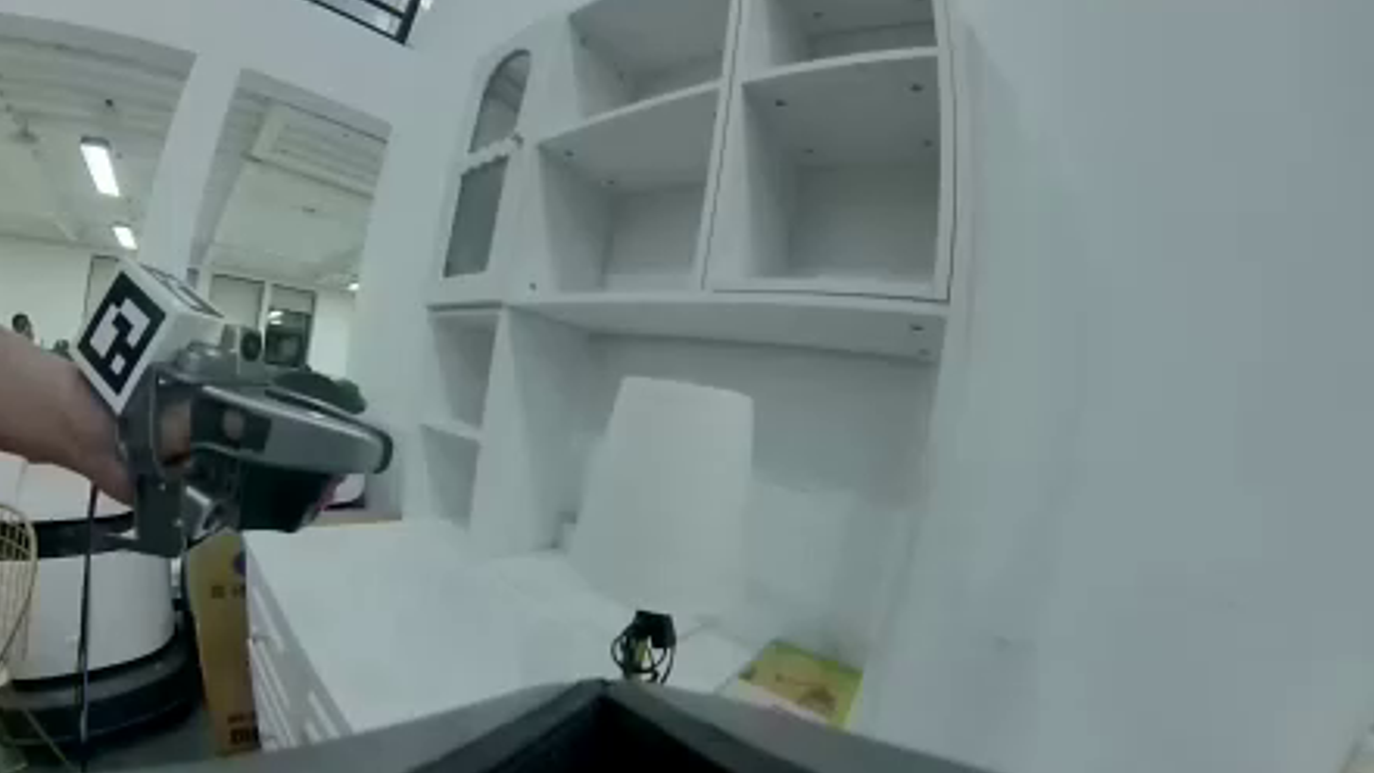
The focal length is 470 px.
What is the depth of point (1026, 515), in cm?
43.6
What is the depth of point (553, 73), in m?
0.79
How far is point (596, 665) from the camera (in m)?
0.61
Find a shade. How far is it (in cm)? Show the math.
Position in the image: (668, 484)
Edges: (644, 606), (681, 385)
Apparent size = sqrt((681 - 644)^2 + (606 - 385)^2) = 224 px
True size: about 17.0 cm
Depth = focal length * true size / apparent size = 470 * 17.0 / 224 = 35.7 cm
